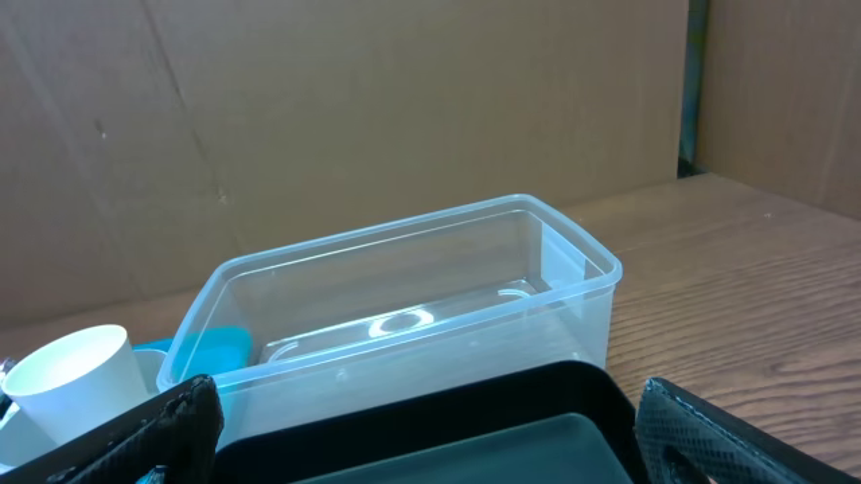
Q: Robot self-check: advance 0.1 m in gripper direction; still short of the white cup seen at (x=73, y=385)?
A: yes
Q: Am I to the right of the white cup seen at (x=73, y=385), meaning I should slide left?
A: yes
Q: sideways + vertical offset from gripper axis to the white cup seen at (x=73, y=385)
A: left: 0.239 m, down: 0.139 m
